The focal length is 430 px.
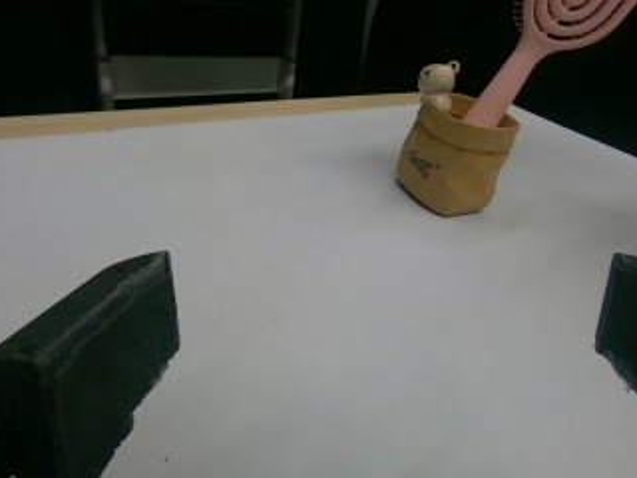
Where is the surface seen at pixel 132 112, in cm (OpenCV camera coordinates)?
(-19.5, -13.3, 46.6)

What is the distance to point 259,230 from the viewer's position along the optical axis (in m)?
0.29

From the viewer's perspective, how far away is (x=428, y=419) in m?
0.19

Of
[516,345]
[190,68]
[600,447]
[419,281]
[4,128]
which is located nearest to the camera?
[600,447]

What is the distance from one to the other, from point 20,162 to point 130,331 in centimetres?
30.4

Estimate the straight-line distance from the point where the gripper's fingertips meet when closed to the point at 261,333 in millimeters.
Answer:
120

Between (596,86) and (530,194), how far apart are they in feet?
1.28

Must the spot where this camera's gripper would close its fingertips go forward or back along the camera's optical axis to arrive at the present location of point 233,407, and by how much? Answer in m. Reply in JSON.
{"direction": "forward", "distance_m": 0.070}

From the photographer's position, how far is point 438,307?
0.25m

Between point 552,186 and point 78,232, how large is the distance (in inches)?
16.52

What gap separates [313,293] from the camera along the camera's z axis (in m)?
0.25

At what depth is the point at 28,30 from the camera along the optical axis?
4.044ft

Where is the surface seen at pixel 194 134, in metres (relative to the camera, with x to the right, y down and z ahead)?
(-0.110, -0.093, 0.391)

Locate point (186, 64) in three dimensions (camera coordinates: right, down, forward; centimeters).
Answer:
(-51.8, -68.6, 173.5)

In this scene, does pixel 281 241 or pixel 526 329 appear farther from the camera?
pixel 281 241

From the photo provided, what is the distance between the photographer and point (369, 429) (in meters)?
0.18

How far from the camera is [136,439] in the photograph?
0.544ft

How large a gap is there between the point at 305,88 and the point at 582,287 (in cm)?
194.9

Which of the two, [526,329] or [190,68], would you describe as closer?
[526,329]

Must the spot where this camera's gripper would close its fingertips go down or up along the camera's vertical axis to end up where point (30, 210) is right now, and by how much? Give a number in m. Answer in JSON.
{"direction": "up", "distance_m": 0.025}

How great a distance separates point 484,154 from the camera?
12.16 inches

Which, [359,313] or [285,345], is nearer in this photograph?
[285,345]

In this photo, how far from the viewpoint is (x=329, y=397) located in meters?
0.19

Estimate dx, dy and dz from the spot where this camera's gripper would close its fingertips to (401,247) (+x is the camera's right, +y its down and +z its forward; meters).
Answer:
(0.040, -0.001, 0.185)

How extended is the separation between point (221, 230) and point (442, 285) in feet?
0.48

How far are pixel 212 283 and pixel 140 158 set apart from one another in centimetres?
15.4

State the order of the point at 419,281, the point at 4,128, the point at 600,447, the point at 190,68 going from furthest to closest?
the point at 190,68
the point at 4,128
the point at 419,281
the point at 600,447
